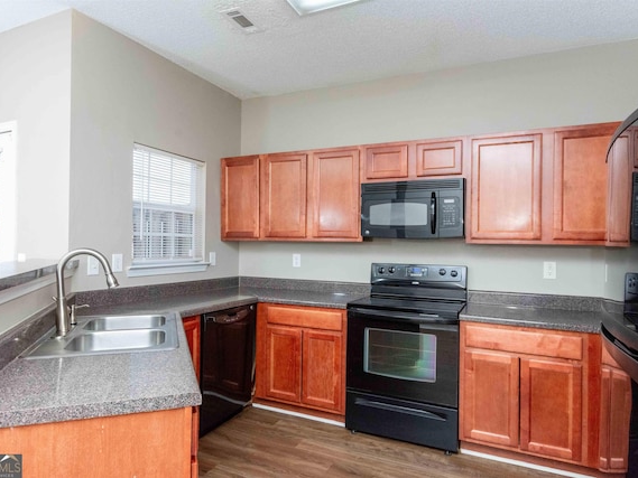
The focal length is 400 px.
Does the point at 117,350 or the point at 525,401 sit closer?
the point at 117,350

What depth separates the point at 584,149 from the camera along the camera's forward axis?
250 centimetres

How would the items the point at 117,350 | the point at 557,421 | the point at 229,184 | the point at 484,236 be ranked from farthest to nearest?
the point at 229,184
the point at 484,236
the point at 557,421
the point at 117,350

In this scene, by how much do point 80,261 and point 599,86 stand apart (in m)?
3.52

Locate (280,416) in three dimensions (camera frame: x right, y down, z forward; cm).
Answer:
(-29, 133, 301)

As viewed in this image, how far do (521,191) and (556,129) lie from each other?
0.43m

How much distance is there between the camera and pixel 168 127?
3036 millimetres

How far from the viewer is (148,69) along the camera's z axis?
9.35 ft

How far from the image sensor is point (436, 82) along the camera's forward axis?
10.4 ft

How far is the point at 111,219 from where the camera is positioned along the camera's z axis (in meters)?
2.60

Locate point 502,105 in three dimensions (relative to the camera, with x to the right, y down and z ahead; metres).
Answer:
(1.34, -0.97, 2.99)

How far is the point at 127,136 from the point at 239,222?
117 centimetres

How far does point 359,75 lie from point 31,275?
2.68 metres

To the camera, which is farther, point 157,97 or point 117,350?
point 157,97

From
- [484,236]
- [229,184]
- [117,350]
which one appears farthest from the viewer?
[229,184]

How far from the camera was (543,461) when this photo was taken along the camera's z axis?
2415 mm

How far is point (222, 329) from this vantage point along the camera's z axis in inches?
106

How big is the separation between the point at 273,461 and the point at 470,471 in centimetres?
115

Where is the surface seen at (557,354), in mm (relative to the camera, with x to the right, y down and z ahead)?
(1344, 651, 2314)

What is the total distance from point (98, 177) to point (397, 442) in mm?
2567

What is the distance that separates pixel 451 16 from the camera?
2.41 metres

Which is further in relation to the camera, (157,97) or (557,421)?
(157,97)

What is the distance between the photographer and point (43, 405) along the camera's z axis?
108 cm
